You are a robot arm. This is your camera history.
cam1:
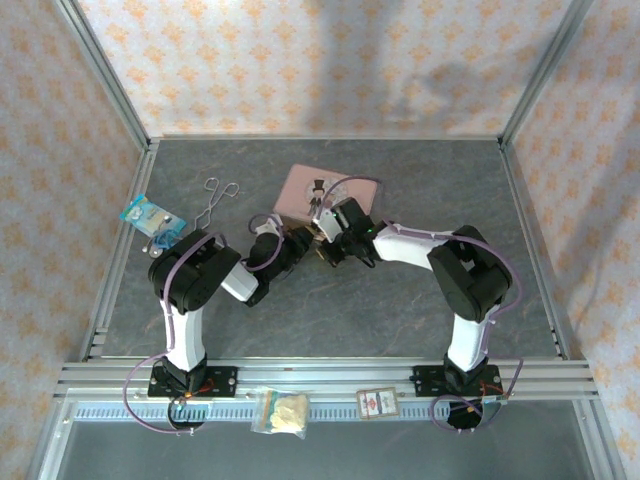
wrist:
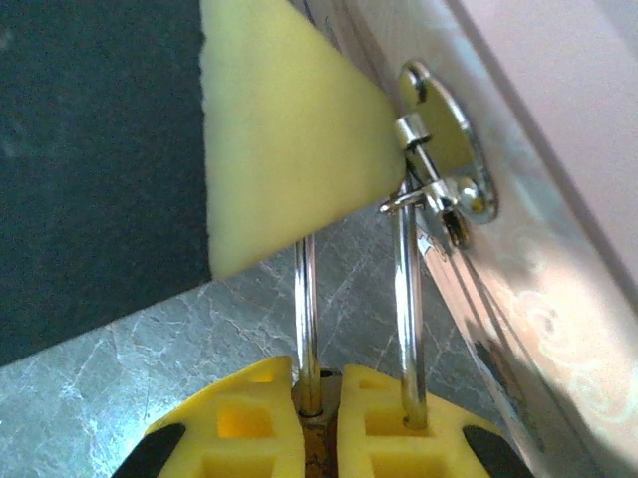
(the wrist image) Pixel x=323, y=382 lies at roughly 79 millimetres from the camera.
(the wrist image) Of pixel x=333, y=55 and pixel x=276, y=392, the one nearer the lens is pixel x=333, y=55.
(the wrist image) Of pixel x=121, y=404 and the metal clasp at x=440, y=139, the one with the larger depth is pixel x=121, y=404.
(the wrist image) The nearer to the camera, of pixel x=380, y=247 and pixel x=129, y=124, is pixel x=129, y=124.
